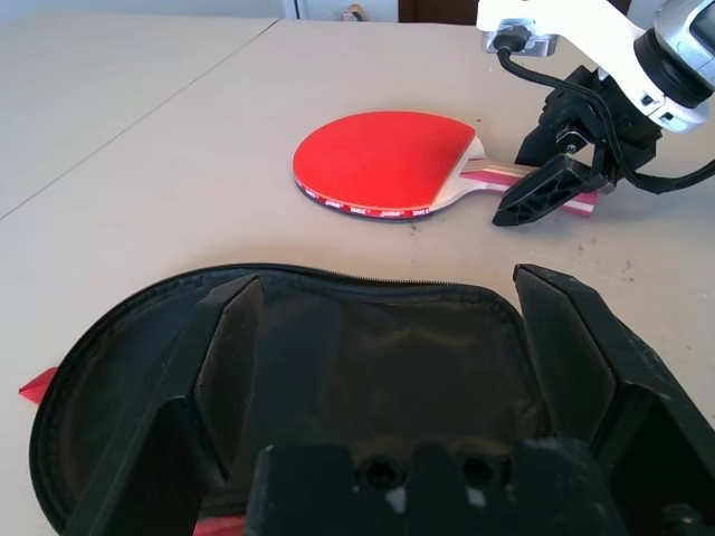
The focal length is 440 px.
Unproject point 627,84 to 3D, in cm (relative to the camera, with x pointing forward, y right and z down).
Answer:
(25.7, 15.8, -10.9)

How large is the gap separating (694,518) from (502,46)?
0.880 feet

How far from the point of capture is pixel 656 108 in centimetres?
25.5

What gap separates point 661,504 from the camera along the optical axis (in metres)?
0.070

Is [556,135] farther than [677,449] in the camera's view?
Yes

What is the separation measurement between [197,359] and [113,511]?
0.029 metres

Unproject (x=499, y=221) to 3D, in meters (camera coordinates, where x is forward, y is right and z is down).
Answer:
(0.322, 0.104, -0.036)

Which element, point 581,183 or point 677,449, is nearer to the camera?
point 677,449

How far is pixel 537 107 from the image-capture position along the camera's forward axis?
0.450 metres

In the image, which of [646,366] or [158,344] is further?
[158,344]

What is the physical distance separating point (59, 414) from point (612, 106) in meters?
0.366

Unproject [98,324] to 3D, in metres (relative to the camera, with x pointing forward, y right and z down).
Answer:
(0.265, -0.156, 0.033)

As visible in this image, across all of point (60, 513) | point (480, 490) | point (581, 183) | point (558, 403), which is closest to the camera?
point (480, 490)

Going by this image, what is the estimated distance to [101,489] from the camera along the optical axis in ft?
0.206

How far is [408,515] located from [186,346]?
54 millimetres

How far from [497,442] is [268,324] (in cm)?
14.3

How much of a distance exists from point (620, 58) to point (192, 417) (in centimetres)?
29.2

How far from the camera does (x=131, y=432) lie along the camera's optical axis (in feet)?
0.230

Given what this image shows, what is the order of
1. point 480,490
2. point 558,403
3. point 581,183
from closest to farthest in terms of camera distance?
1. point 480,490
2. point 558,403
3. point 581,183

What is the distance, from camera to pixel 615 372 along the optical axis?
76mm

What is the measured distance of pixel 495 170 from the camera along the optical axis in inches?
13.55

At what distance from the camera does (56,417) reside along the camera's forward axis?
8.94 inches

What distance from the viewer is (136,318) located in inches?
10.77
